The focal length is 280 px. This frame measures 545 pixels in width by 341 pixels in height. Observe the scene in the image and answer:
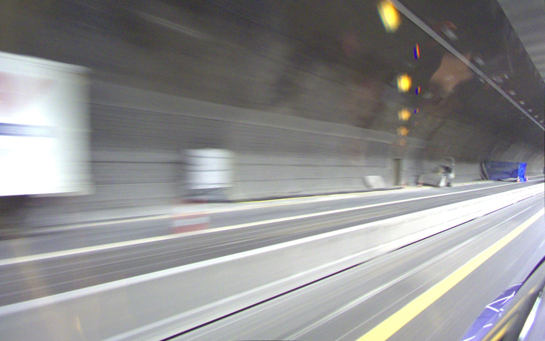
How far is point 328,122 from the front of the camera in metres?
15.0

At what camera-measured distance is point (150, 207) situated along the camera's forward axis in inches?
349

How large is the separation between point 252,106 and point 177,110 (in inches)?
123

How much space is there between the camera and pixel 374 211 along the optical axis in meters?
9.50

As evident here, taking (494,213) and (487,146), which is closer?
(494,213)

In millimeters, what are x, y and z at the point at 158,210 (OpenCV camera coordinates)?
(-3330, 1265, 8512)

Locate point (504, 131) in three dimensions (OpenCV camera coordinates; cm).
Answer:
(2875, -425, 3439)

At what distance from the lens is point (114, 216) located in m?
7.57

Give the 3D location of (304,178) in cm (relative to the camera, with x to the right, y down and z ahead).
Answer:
(180, 54, 1436)

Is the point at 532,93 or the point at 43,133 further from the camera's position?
the point at 532,93

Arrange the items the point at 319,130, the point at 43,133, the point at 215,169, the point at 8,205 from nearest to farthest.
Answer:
the point at 43,133 → the point at 8,205 → the point at 215,169 → the point at 319,130

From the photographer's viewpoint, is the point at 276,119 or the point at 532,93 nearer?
the point at 276,119

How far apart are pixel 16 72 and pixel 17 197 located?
2282 millimetres

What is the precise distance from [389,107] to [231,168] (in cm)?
1120

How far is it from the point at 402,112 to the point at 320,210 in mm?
12519

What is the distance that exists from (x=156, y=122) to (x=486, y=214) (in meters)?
11.2

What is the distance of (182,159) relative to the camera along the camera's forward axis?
10.3 meters

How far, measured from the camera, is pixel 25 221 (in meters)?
6.68

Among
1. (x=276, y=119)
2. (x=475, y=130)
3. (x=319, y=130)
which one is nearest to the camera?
(x=276, y=119)

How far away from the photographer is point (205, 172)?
9828mm

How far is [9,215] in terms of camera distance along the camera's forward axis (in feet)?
19.0

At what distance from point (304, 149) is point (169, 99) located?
7261mm

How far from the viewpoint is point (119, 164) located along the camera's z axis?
8957 mm
